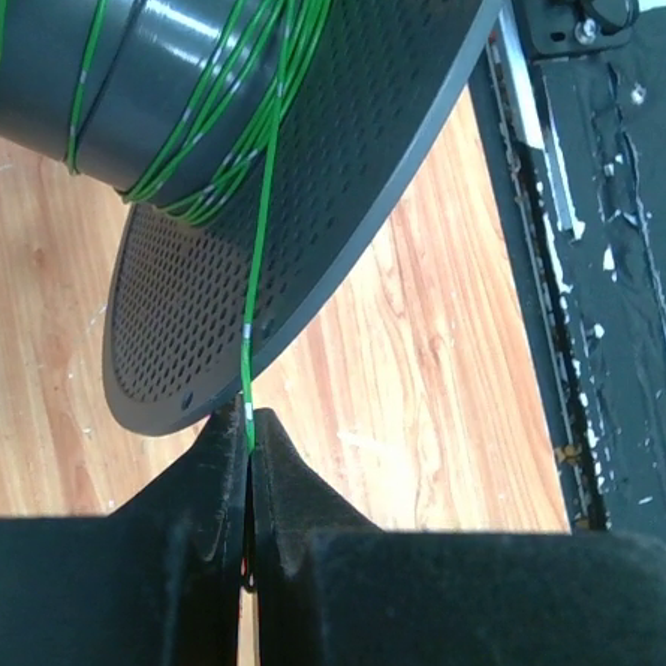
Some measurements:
Measured sideways from the fingers, the position of the dark perforated spool seen at (410, 20) is 1.1 in to the right.
Ignoring sideways offset, the dark perforated spool seen at (410, 20) is ahead of the fingertips along the approach axis by 1.2 in.
